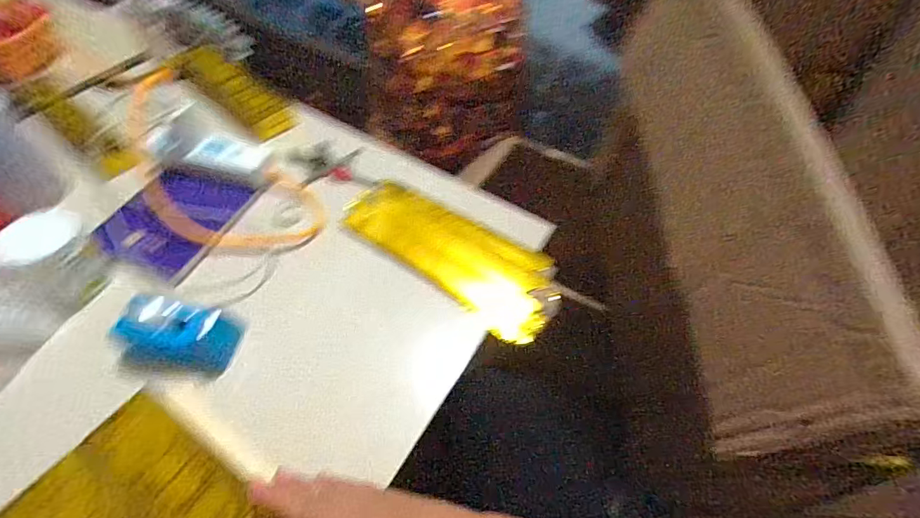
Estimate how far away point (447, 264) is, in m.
0.580
